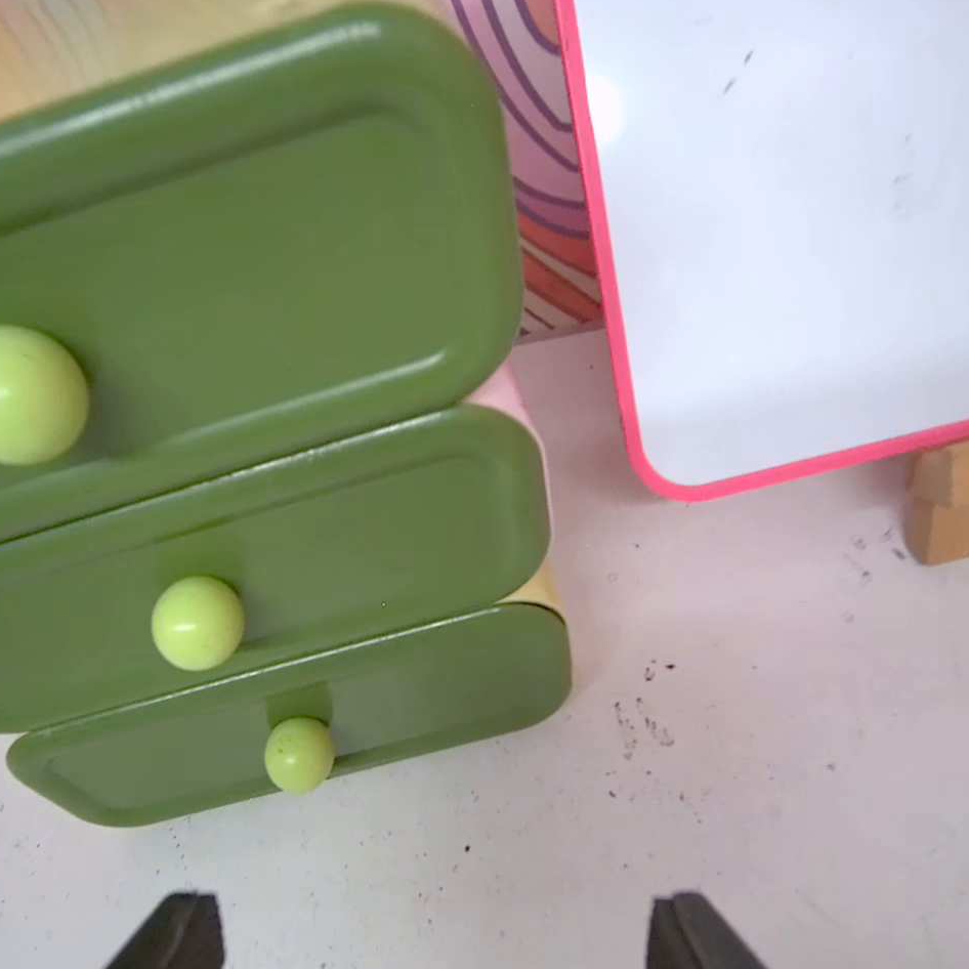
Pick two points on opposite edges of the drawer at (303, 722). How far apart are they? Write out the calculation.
Physical size ≈ 19.5 cm
Endpoints: (44, 794), (567, 650)
Size in the image = √((567 − 44)² + (794 − 650)²) = 542 px
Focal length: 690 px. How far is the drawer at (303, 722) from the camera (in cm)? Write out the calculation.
Depth = focal length × physical size / size in the image = 690 × 19.5 / 542 = 24.8 cm
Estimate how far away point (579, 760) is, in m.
0.263
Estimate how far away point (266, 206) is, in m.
0.125
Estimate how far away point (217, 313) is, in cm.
13.6
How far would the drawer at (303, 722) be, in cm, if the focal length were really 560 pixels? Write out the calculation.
Depth = focal length × physical size / size in the image = 560 × 19.5 / 542 = 20.1 cm
